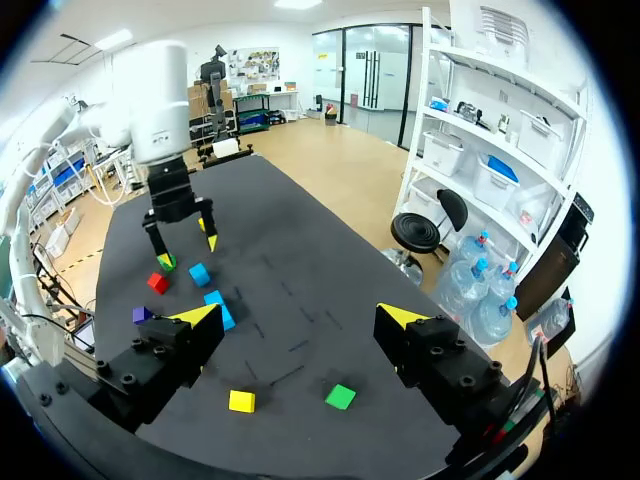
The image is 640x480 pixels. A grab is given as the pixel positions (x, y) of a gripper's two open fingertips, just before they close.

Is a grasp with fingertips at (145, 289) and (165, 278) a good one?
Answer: No

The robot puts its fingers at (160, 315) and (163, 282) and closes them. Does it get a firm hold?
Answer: No

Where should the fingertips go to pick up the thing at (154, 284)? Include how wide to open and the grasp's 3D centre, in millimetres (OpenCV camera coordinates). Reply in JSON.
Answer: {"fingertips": [[155, 302], [161, 271]], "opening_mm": 80, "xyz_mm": [-317, 114, 362]}

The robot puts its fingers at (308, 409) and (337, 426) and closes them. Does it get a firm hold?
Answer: No

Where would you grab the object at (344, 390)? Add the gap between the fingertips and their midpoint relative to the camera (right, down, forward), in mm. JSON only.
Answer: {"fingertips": [[323, 389], [355, 404]], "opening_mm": 54, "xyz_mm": [48, 239, 235]}

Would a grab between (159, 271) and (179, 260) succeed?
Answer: Yes

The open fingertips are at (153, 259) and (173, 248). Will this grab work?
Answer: Yes

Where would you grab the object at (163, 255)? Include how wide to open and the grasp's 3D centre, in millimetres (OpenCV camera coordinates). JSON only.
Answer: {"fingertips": [[155, 263], [185, 266]], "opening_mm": 87, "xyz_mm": [-292, 68, 382]}

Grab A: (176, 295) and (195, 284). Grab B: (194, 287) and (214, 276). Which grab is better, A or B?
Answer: B

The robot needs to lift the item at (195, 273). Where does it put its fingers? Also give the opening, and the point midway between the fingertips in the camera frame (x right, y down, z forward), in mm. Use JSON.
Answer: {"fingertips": [[188, 290], [216, 268]], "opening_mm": 75, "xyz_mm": [-208, 94, 383]}

